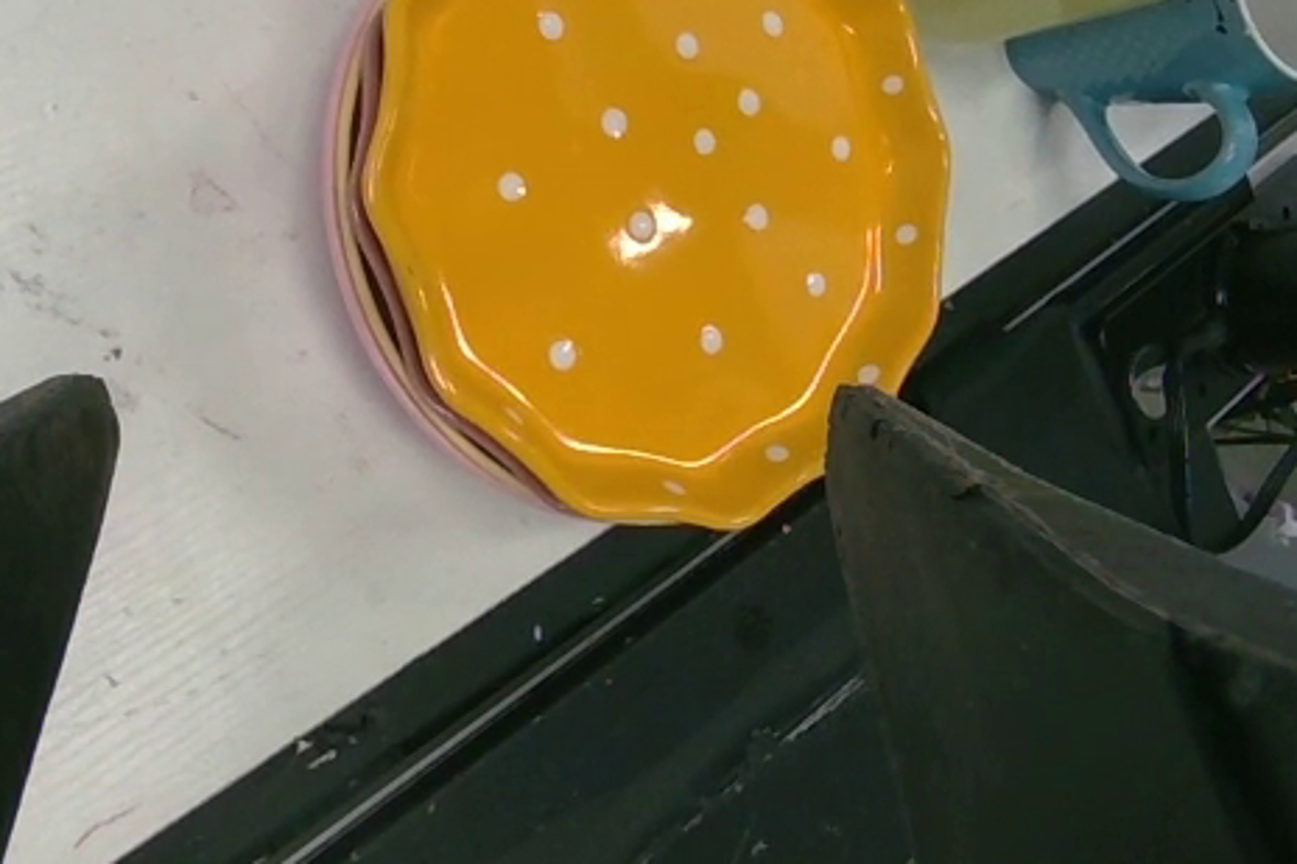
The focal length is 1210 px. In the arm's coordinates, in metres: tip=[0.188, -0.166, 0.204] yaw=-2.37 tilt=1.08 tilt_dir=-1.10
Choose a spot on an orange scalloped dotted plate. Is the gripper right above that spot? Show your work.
Orange scalloped dotted plate: pixel (658, 166)
Spot straight below the gripper: (135, 404)
Error right in the picture: about 0.132 m
Error up in the picture: about 0.070 m
Picture right, in the arm's axes = (cos(yaw), sin(yaw)) = (cos(-2.37), sin(-2.37)) = (-0.717, -0.697)
Picture up, in the arm's axes = (-sin(yaw), cos(yaw)) = (0.697, -0.717)
Move = error right * picture right + error up * picture up = 0.132 * (-0.717, -0.697) + 0.070 * (0.697, -0.717) = (-0.046, -0.142) m
Goal = tip + move = (0.188, -0.166) + (-0.046, -0.142) = (0.142, -0.308) m
Length of the move = sqrt((-0.046)^2 + (-0.142)^2) = 0.149 m
Lined up (within 0.02 m)? 0.149 >= 0.02, so no
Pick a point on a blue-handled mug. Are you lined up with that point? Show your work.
Blue-handled mug: pixel (1259, 34)
Spot straight below the gripper: (135, 404)
Error right in the picture: about 0.362 m
Error up in the picture: about 0.134 m
Picture right, in the arm's axes = (cos(yaw), sin(yaw)) = (cos(-2.37), sin(-2.37)) = (-0.717, -0.697)
Picture up, in the arm's axes = (-sin(yaw), cos(yaw)) = (0.697, -0.717)
Move = error right * picture right + error up * picture up = 0.362 * (-0.717, -0.697) + 0.134 * (0.697, -0.717) = (-0.166, -0.348) m
Goal = tip + move = (0.188, -0.166) + (-0.166, -0.348) = (0.022, -0.514) m
Length of the move = sqrt((-0.166)^2 + (-0.348)^2) = 0.386 m
Lined up (within 0.02 m)? 0.386 >= 0.02, so no
